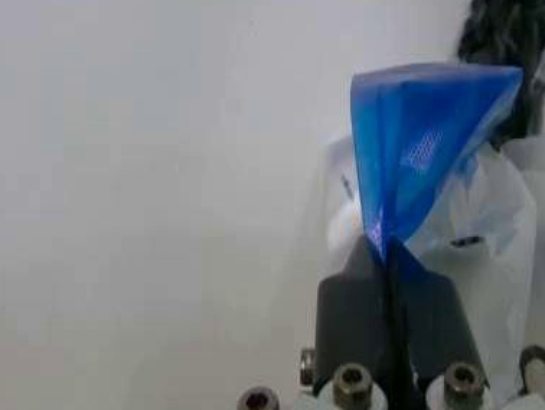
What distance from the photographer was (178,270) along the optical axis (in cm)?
44.8

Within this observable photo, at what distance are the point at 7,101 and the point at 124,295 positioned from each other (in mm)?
150

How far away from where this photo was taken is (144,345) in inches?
18.31

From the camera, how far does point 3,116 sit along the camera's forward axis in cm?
42.1

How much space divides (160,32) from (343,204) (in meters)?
0.18

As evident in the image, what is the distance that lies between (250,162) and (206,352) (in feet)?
0.49

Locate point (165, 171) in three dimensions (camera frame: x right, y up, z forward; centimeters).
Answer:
(-9.1, 2.1, 42.9)

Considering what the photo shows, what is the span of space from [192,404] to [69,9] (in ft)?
0.94

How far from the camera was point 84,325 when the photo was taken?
1.512 feet

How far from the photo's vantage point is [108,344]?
18.29 inches

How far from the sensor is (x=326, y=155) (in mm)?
424

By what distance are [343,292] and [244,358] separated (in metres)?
0.37

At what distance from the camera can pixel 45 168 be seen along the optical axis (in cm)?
42.9

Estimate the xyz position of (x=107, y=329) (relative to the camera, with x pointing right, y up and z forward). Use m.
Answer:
(-0.154, -0.090, 0.462)

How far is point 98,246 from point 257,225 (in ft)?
0.46

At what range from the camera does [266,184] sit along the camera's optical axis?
16.91 inches

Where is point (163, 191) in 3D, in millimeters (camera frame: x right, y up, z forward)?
(-94, 8, 432)

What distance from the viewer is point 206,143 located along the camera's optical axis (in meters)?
0.42
